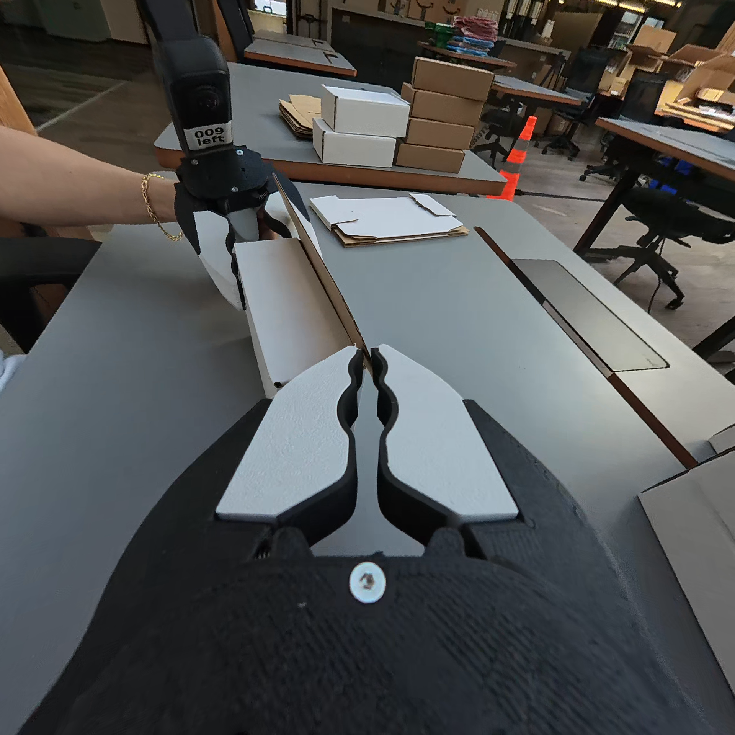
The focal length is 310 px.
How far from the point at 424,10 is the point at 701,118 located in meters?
4.268

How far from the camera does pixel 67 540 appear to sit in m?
0.191

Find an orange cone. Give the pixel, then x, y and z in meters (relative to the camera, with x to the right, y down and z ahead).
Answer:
(516, 155), at (0.969, -1.379, 2.004)

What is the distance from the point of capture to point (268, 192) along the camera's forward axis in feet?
0.926

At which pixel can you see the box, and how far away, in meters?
(285, 302), 0.210 meters

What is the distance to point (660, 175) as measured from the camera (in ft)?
5.004

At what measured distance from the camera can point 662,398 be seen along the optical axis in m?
0.355

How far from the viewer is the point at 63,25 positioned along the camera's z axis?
4.162m

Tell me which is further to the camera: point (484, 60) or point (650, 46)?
point (650, 46)

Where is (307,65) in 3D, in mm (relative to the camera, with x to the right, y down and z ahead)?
(-394, -1977, 2017)

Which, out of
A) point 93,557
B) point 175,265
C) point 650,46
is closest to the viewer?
point 93,557

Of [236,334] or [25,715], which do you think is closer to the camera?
[25,715]

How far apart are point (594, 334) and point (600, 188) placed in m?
4.680

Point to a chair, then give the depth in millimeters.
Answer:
[677,222], 1725 millimeters

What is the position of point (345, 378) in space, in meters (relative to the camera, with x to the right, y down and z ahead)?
(-0.008, 0.004, 0.105)

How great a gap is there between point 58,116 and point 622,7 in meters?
8.072

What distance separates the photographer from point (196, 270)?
1.256 ft

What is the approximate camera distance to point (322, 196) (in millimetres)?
550

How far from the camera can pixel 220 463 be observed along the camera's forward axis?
0.074 m

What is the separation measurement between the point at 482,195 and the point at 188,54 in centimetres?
71.7
